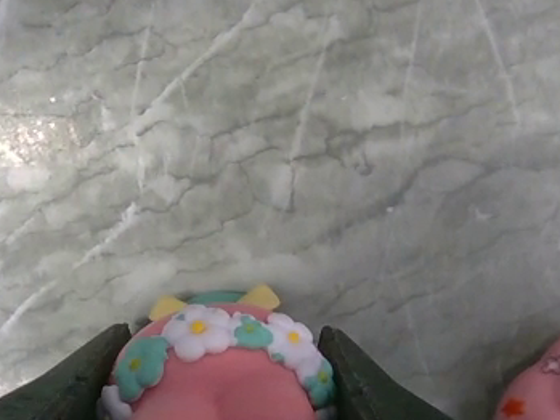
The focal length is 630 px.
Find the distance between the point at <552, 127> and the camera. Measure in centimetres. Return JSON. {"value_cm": 16.6}
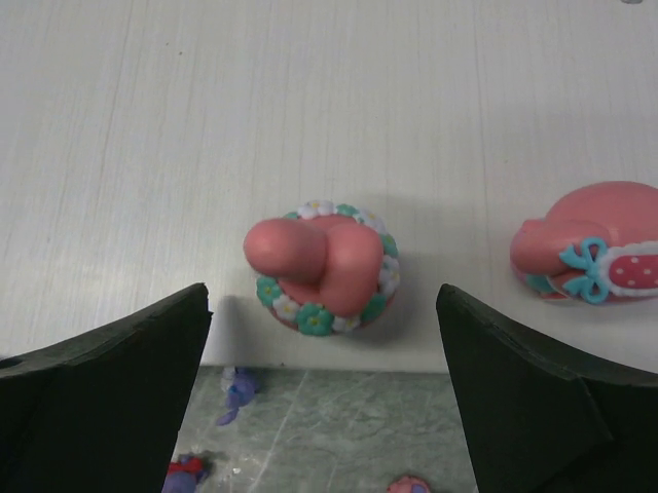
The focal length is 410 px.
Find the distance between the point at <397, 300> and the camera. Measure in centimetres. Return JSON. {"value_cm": 16.2}
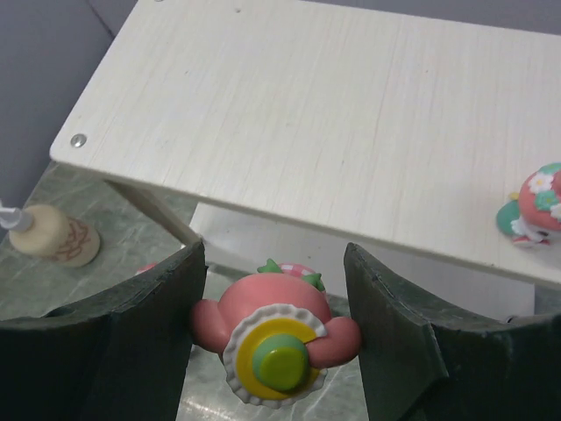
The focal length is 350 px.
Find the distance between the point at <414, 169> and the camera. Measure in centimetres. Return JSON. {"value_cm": 23.5}
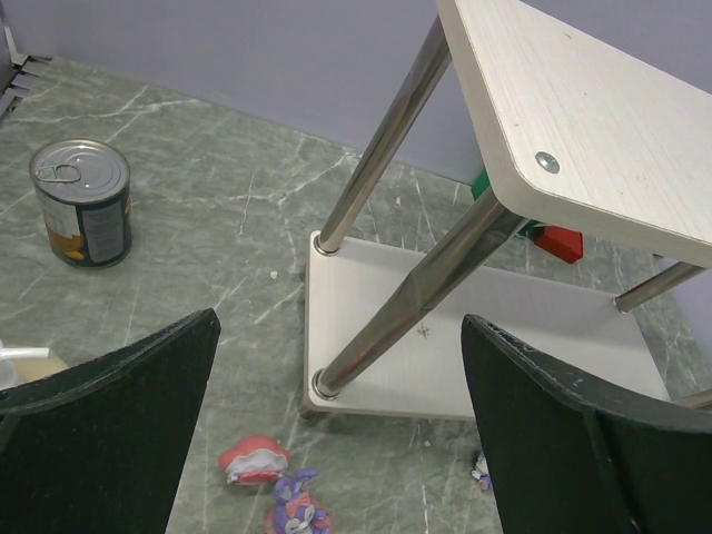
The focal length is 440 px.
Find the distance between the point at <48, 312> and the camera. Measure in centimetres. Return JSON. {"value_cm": 40.1}
